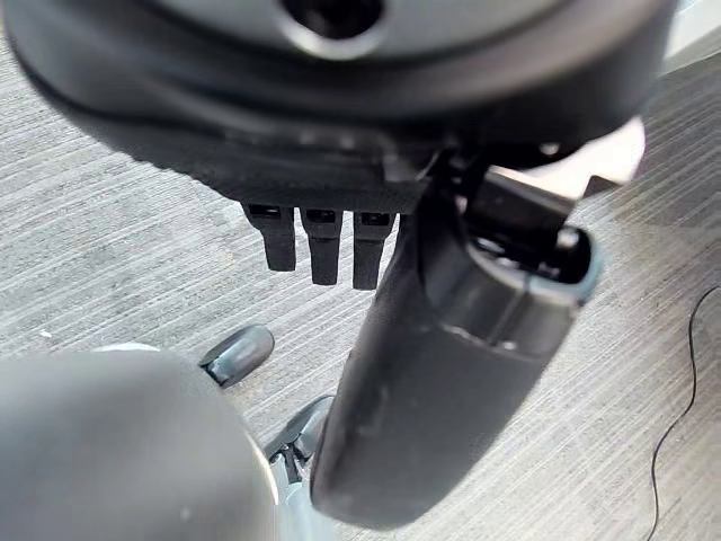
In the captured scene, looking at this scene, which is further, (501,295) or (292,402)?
(292,402)

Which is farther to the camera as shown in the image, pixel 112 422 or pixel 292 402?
pixel 292 402

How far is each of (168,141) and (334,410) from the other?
0.08 m

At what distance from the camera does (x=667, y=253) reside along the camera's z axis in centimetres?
90.6

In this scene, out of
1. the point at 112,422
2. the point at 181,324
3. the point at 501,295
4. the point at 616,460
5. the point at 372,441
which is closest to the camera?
the point at 501,295

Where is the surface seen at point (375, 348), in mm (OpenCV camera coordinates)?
(0, 16, 85)

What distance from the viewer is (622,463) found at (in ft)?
2.66

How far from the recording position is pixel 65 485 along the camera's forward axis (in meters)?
0.13

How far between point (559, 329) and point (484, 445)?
0.04 meters

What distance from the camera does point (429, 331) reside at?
2.83 inches

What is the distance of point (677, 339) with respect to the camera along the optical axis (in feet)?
2.93

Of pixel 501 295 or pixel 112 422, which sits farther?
pixel 112 422

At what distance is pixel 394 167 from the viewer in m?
0.07

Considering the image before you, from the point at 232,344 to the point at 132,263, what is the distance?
21.7 centimetres

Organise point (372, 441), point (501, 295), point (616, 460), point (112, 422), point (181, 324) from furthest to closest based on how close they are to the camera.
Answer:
point (616, 460) > point (181, 324) > point (112, 422) > point (372, 441) > point (501, 295)

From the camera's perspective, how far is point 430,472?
9.5cm

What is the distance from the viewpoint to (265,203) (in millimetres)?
95

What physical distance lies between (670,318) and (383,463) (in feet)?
3.62

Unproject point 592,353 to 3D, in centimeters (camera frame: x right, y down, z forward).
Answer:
(51.2, 16.4, 81.2)

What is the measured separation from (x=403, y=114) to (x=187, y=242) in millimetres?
644

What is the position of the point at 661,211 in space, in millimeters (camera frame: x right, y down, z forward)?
(764, -194, 912)

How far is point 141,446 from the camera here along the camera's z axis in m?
0.15

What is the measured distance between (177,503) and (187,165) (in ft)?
0.48
